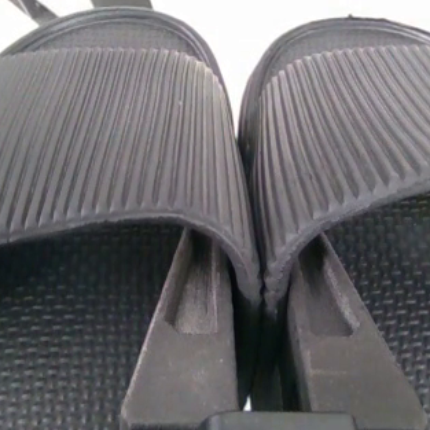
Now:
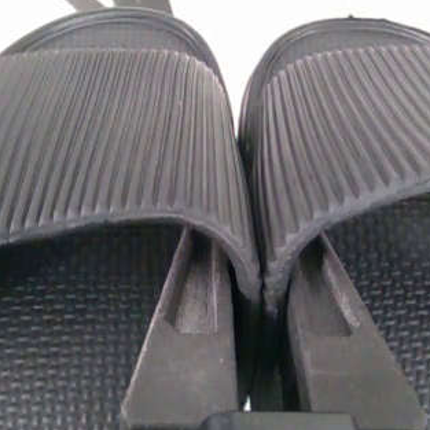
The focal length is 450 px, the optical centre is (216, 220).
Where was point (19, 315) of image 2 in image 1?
moved
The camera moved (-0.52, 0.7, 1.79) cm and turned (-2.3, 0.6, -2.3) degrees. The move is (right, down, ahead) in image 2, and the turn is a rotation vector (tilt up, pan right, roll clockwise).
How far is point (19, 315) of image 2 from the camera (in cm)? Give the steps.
Same point in image 1: it moved, so can't triangulate
Depth by eye ≈ 11.0 cm
